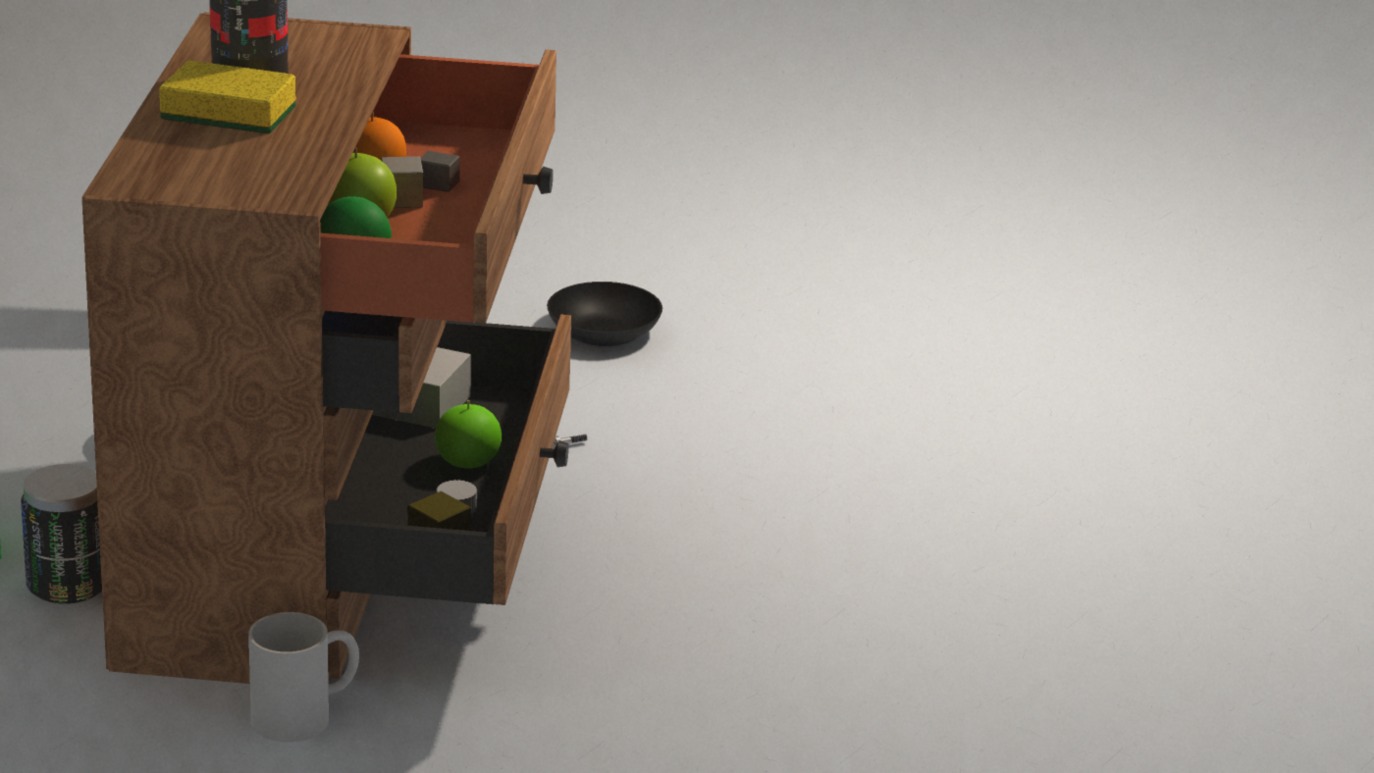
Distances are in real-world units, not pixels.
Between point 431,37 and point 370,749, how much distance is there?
1.836 metres

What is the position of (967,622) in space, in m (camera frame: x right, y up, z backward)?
(0.291, -0.245, -3.510)

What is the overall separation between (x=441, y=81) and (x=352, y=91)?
179 millimetres

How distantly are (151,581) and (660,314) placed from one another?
0.917 metres

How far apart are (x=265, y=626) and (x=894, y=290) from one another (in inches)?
46.79

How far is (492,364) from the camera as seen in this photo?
3.684 m

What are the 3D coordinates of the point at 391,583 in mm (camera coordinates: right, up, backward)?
(-289, -192, -3301)

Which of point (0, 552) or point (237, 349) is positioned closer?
point (237, 349)

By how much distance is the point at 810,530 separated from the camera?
366.8cm

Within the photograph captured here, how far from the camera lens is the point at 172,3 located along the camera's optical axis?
4.969 meters

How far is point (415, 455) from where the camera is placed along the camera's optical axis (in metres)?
3.553

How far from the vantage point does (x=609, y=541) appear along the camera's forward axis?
363.0 cm

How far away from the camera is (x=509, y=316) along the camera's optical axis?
4.100m

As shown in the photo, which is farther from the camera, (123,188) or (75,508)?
(75,508)

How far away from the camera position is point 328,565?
3.299 meters

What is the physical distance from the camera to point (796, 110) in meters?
4.697

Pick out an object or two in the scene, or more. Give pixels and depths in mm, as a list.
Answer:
- cube [406,180]: 3358 mm
- mug [293,675]: 3235 mm

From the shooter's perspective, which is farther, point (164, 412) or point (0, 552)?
point (0, 552)
